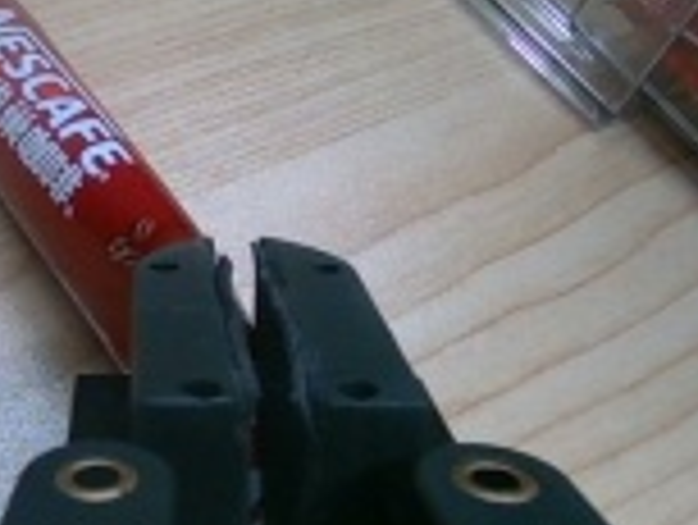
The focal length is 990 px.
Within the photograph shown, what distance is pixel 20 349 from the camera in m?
0.123

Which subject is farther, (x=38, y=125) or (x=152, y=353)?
(x=38, y=125)

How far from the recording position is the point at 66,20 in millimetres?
160

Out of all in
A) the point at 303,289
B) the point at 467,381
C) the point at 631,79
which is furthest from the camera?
the point at 631,79

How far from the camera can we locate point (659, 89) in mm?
185

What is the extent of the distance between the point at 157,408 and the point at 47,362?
0.180ft

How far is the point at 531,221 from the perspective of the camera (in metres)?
0.169

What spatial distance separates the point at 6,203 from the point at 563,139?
0.331ft

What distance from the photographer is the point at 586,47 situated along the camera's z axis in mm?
184

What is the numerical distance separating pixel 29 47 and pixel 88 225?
0.034 meters

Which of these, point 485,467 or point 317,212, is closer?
point 485,467

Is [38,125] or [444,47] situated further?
[444,47]

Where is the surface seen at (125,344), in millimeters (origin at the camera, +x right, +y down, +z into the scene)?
(-24, 9, 103)

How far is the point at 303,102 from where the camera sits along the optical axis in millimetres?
168

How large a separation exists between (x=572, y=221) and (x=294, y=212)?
0.048m

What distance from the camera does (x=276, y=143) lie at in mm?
160

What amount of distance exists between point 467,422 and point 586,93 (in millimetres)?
74

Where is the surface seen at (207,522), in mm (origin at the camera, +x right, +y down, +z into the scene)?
(-11, 20, 76)

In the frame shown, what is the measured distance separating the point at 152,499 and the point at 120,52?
4.36 inches

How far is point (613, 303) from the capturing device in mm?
164

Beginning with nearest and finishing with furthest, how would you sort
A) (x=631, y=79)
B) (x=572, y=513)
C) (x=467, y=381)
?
(x=572, y=513)
(x=467, y=381)
(x=631, y=79)

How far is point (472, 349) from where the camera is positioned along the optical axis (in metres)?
0.149

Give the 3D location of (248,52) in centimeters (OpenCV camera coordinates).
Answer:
(-1.8, -3.6, 17.0)
